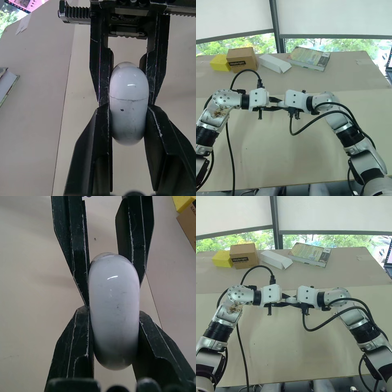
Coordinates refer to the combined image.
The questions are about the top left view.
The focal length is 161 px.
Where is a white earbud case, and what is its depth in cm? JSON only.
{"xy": [128, 108], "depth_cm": 7.6}
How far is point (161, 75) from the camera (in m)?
0.108
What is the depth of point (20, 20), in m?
0.580
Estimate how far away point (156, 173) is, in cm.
6.8
